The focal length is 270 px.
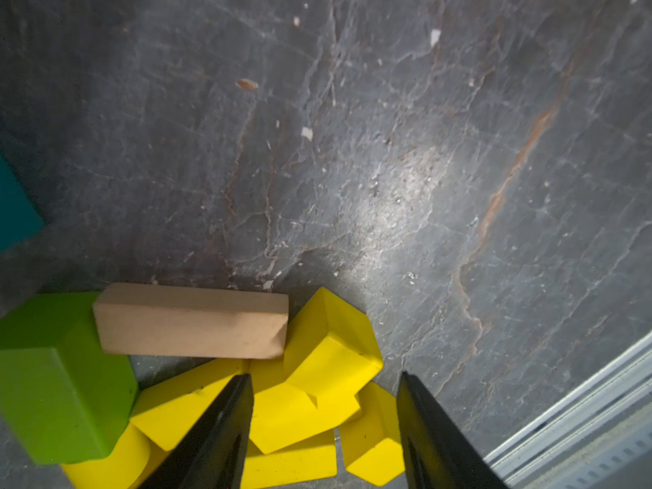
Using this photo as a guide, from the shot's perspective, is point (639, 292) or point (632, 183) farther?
point (639, 292)

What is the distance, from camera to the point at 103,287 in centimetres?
11.2

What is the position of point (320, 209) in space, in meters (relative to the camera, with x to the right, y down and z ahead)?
(-0.002, -0.013, 0.110)

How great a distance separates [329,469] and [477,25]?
210 millimetres

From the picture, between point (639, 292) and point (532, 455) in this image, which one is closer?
point (639, 292)

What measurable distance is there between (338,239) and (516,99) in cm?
8.3

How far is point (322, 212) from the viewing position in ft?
0.362

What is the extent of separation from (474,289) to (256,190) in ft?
0.373

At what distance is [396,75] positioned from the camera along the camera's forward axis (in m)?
0.093

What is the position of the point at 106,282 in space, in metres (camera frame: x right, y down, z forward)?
(-0.090, 0.015, 0.111)

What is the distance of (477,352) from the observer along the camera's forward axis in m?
0.158

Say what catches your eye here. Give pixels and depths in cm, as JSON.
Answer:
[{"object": "tan bar", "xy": [190, 320], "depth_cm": 10.8}, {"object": "green block", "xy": [51, 376], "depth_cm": 9.4}]

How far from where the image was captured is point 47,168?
0.091m

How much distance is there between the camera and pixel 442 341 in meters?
0.151

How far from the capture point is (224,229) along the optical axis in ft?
0.355

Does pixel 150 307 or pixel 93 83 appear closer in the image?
pixel 93 83

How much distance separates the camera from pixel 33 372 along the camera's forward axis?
9.2 centimetres

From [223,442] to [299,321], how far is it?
0.187 feet
